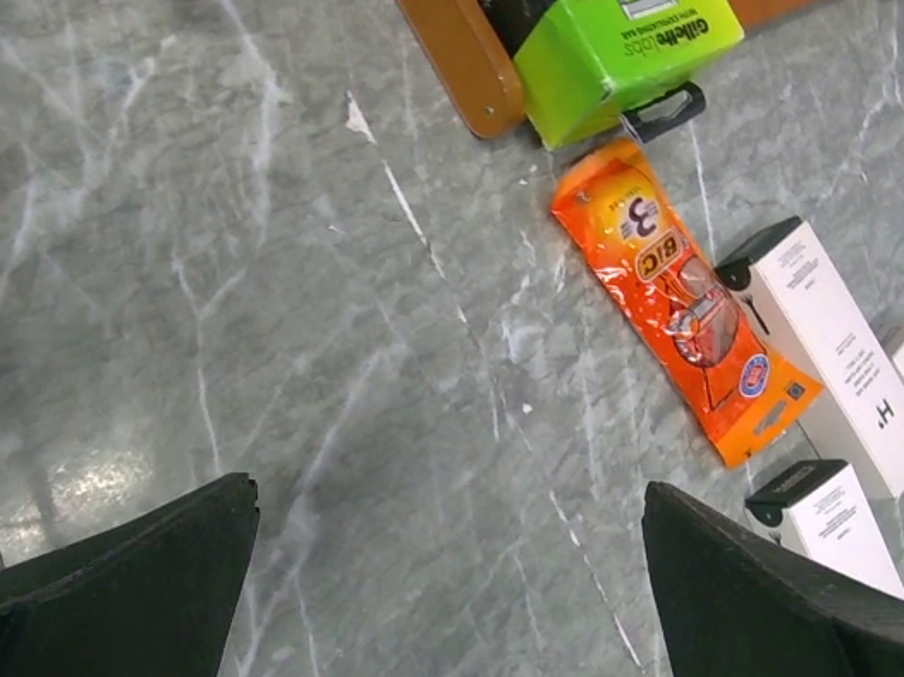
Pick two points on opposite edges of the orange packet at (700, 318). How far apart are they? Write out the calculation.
Physical span: about 18.5 cm
Opposite edges: (590, 157), (779, 434)
Span in the image = sqrt((779 - 590)^2 + (434 - 157)^2) = 335 px
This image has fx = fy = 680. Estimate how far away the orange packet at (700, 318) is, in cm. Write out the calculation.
Depth = focal length * physical span / span in the image = 680 * 18.5 / 335 = 37.6 cm
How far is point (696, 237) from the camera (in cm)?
39.9
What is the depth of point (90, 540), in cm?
10.3
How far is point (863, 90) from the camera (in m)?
0.49
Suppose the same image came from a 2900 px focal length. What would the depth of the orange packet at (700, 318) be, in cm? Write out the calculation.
Depth = focal length * physical span / span in the image = 2900 * 18.5 / 335 = 160.1 cm
